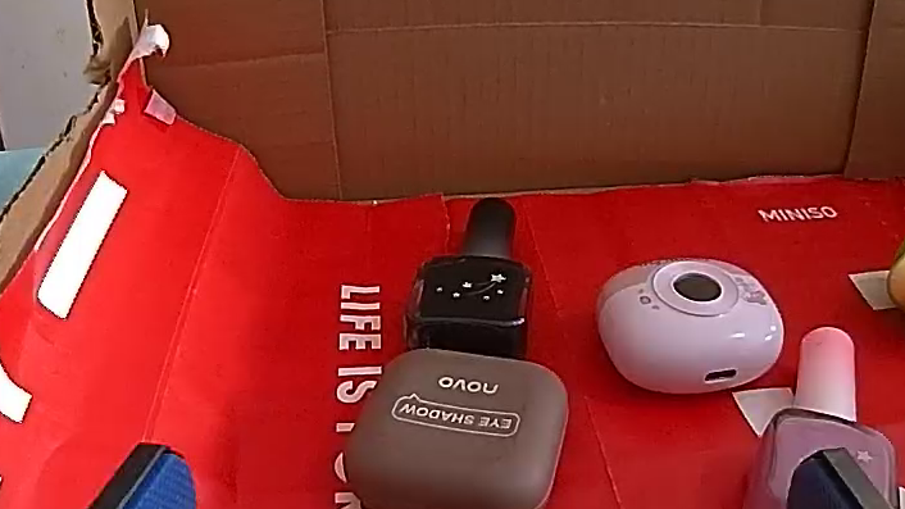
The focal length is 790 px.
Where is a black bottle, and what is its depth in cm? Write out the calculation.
Position in the image: (468, 301)
Endpoints: (419, 271), (530, 279)
Size in pixels = √((530 − 419)² + (279 − 271)²) = 111 px
Physical size ≈ 3.2 cm
Distance = focal length × physical size / size in pixels = 790 × 3.2 / 111 = 22.8 cm
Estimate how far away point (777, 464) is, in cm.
16.6
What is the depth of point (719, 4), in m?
0.28
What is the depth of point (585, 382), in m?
0.22
